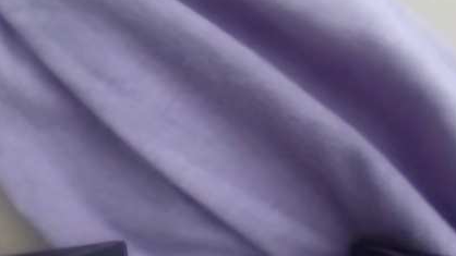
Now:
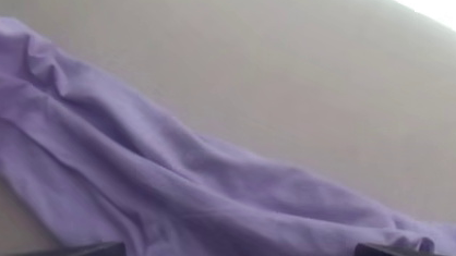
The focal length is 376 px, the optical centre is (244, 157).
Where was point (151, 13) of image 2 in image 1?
out of view
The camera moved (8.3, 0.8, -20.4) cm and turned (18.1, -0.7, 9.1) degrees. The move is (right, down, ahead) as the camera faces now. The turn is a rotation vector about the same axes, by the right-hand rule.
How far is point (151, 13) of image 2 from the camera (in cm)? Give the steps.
In image 1: out of view, so can't triangulate
Depth ≈ 37.6 cm
